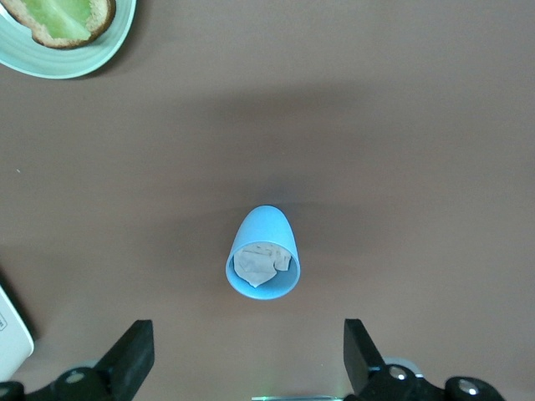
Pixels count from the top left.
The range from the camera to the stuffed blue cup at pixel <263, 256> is 36.6 cm.
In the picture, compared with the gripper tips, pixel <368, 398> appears lower.
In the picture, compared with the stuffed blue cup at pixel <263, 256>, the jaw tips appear lower.
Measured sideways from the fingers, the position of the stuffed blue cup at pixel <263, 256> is 0.3 cm to the right.
